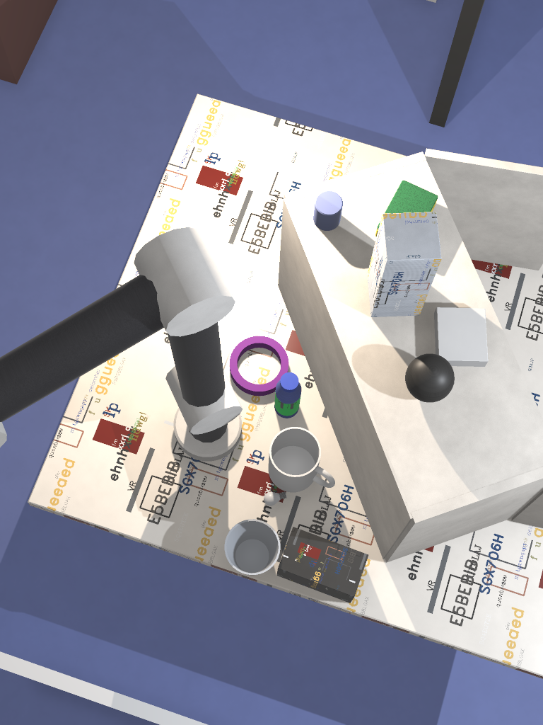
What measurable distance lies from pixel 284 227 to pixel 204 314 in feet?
1.607

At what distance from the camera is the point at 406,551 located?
5.655 ft

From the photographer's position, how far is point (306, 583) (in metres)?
1.731

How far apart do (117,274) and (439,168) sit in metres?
1.153

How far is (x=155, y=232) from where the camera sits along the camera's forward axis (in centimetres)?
197.1

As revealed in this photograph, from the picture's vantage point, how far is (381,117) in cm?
281.6

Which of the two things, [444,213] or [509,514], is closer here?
[444,213]

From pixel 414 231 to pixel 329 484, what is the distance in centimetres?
51.4

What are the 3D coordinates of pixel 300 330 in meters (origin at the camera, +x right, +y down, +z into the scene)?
(0.049, -0.054, 1.863)

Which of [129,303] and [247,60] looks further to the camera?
[247,60]

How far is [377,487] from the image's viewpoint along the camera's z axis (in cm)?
163.3

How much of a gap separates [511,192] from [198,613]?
1181 millimetres

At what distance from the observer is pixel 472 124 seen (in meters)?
2.814

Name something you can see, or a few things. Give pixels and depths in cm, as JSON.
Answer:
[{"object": "mug", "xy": [296, 460], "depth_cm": 182.7}, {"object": "box", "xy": [322, 565], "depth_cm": 169.9}]

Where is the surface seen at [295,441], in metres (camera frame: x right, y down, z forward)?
(0.041, 0.132, 1.808)

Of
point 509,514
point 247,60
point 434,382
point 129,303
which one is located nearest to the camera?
point 129,303

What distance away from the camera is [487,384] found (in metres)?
1.542

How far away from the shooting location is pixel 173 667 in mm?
2338
